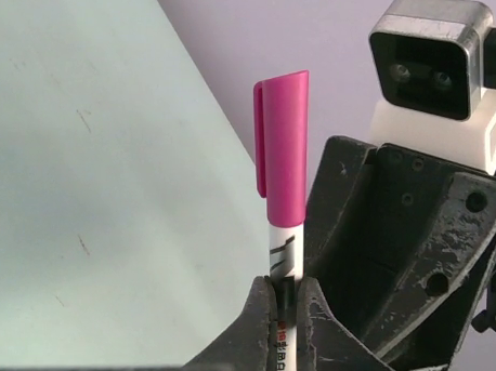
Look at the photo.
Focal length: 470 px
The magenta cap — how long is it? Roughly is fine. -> Around 40mm
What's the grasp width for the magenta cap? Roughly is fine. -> Around 14mm
